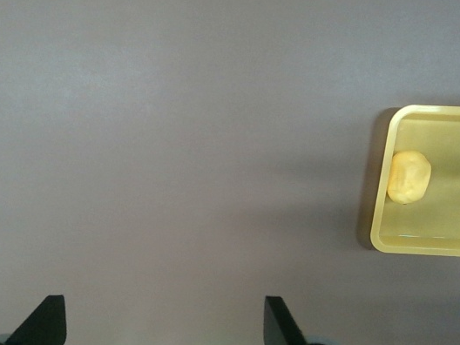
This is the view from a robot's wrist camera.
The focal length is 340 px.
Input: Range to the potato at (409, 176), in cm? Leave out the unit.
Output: 54.9
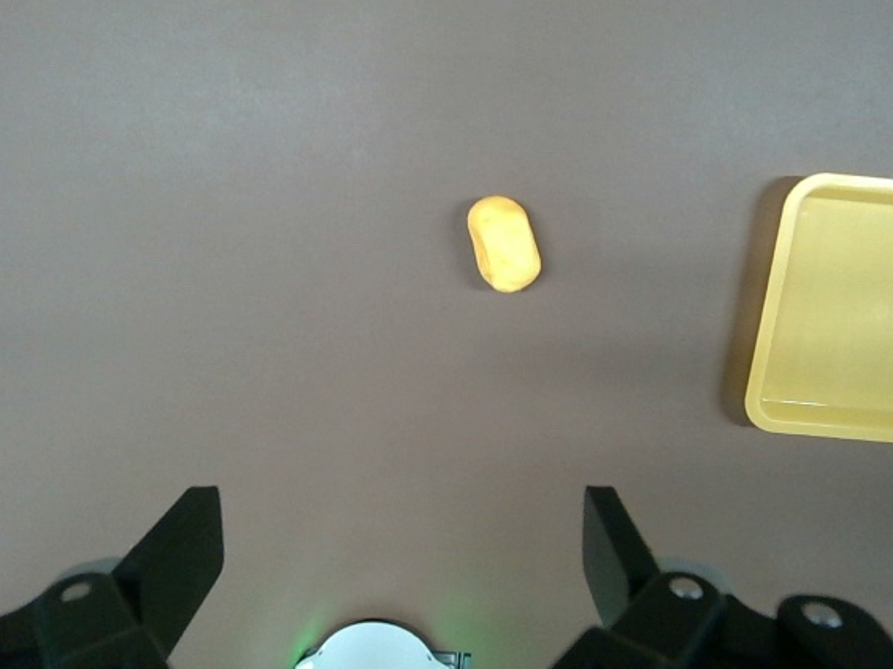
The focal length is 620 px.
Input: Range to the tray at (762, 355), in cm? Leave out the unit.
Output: 60.5
